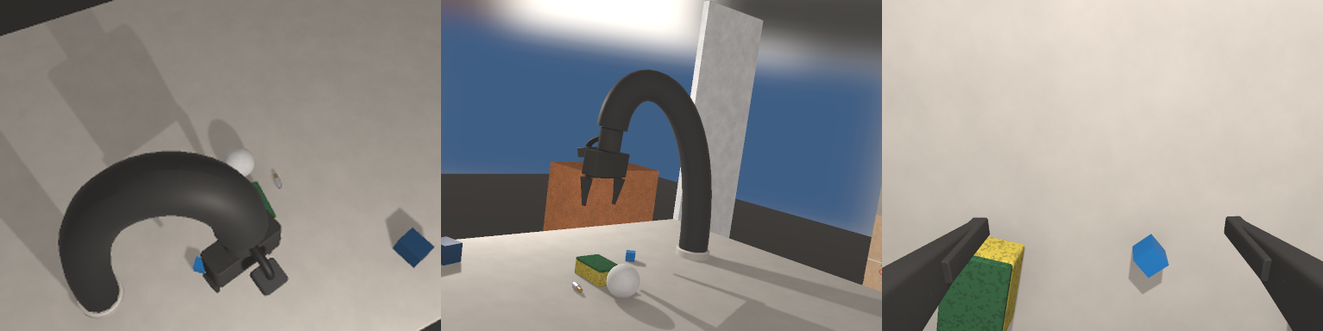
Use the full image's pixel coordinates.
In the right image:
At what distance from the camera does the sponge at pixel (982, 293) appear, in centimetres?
24.4
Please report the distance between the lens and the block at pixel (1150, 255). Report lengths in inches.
9.4
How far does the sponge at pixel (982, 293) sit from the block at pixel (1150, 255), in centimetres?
15.2
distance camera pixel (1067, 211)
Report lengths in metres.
0.257
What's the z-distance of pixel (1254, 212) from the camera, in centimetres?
24.4
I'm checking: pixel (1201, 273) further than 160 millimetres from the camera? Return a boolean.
true
